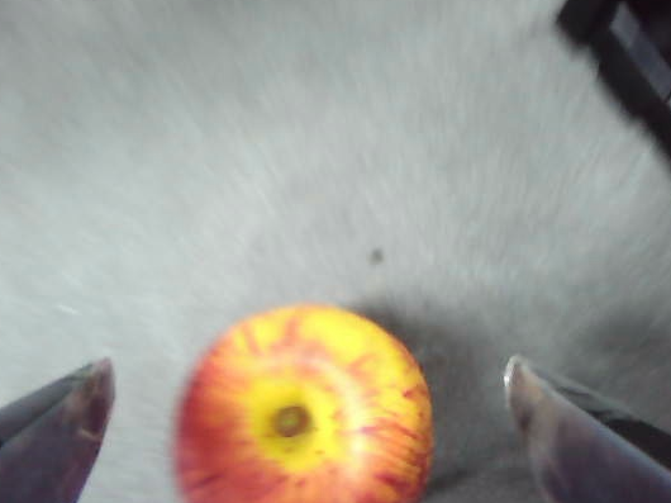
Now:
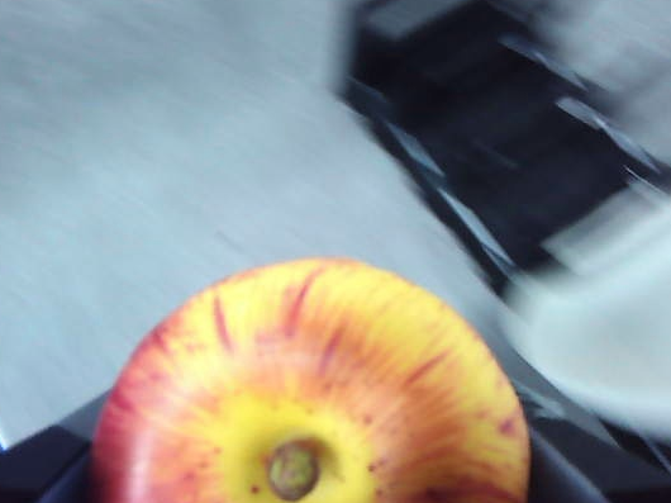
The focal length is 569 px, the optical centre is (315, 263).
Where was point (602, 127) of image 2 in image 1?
out of view
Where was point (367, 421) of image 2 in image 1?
moved
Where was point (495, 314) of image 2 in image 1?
out of view
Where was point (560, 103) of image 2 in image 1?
out of view
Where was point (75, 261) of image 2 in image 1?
[142, 259]
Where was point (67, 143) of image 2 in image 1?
[143, 78]
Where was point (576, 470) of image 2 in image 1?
on the gripper
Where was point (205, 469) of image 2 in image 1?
moved
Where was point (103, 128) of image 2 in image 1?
[195, 58]
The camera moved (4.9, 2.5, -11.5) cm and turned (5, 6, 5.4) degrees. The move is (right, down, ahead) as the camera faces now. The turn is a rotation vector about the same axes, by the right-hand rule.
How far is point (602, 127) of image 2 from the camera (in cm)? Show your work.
In image 1: out of view, so can't triangulate
Depth ≈ 33.6 cm
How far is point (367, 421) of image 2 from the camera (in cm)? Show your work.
In image 1: it moved, so can't triangulate
Depth ≈ 8.3 cm
